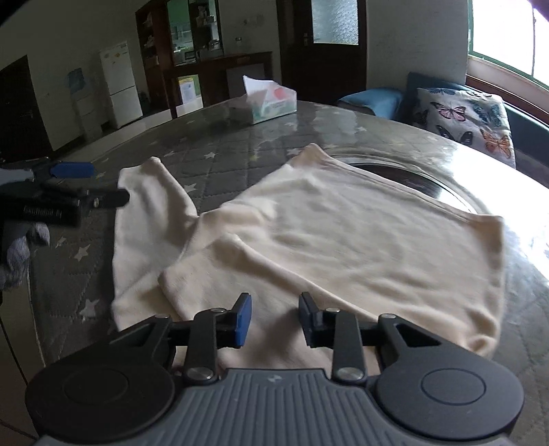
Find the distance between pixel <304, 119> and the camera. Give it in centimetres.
48.3
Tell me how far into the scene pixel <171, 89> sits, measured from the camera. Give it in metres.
2.210
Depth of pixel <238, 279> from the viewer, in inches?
7.5
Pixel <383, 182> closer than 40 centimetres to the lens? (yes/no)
yes
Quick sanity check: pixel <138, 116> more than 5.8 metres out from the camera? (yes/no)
no
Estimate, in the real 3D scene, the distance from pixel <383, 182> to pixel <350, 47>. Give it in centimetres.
211.0
